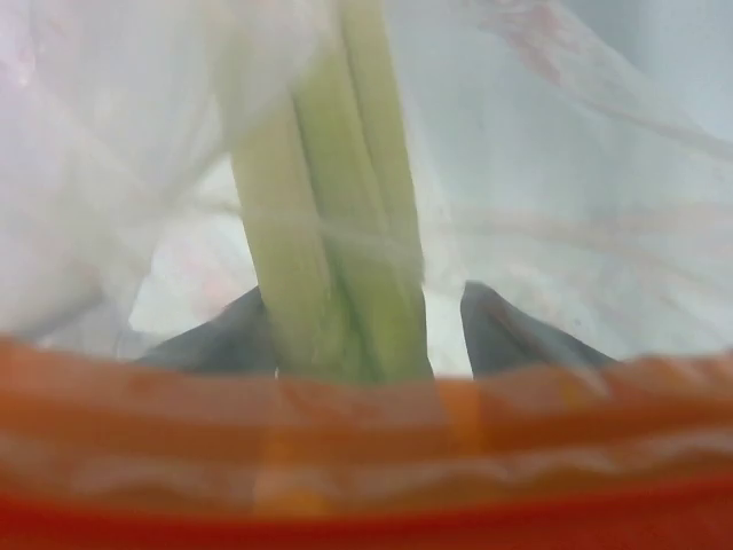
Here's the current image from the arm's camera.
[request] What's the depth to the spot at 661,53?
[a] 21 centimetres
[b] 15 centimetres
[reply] a
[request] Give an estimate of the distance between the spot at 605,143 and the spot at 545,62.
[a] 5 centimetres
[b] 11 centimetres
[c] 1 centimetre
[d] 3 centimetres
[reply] a
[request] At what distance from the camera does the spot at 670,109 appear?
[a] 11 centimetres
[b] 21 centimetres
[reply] b
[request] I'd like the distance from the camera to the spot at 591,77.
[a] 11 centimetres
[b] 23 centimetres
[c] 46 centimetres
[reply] b
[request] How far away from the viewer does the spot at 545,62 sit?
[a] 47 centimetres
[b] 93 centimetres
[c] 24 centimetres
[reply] c
